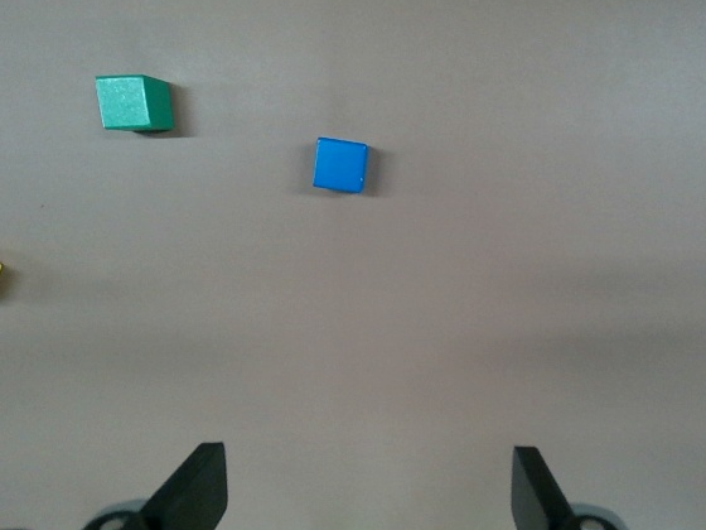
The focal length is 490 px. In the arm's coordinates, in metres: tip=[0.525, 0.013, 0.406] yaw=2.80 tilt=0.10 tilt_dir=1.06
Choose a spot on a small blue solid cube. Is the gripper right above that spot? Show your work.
Small blue solid cube: pixel (341, 164)
Where the gripper would land: (399, 255)
Error right in the image ~ -0.058 m
Error up in the image ~ 0.103 m
Image right, in the arm's axes = (cos(yaw), sin(yaw)) = (cos(2.80), sin(2.80)) = (-0.942, 0.335)
Image up, in the arm's axes = (-sin(yaw), cos(yaw)) = (-0.335, -0.942)
Move = error right * image right + error up * image up = -0.058 * (-0.942, 0.335) + 0.103 * (-0.335, -0.942) = (0.020, -0.116) m
Goal = tip + move = (0.525, 0.013) + (0.020, -0.116) = (0.545, -0.103) m
Distance to move = sqrt(0.020**2 + (-0.116)**2) = 0.118 m
Lined up (within 0.02 m)? 0.118 >= 0.02, so no
